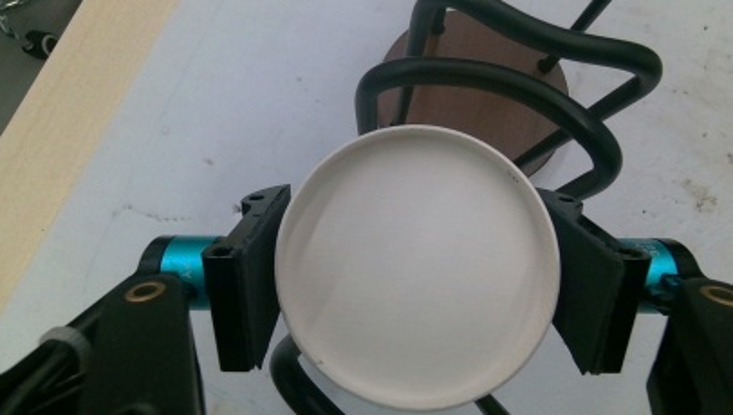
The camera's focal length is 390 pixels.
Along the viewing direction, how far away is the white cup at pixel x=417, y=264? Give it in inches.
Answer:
Roughly 2.7 in from the viewpoint.
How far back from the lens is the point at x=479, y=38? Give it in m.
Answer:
I'd estimate 0.221 m.
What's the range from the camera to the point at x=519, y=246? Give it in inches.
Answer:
Roughly 2.7 in from the viewpoint.
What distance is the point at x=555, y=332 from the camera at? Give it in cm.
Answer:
20.5 cm, roughly.
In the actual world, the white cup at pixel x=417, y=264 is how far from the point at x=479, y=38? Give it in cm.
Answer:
About 19.2 cm.
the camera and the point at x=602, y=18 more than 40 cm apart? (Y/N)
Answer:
N
